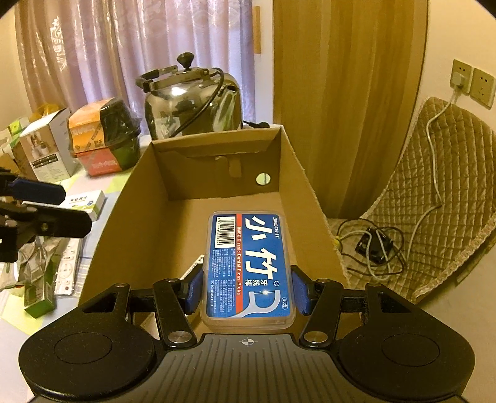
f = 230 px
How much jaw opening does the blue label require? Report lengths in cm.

~4.4 cm

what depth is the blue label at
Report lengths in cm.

~12.2 cm

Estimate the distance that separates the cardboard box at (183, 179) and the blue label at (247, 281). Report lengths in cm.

~30.7 cm

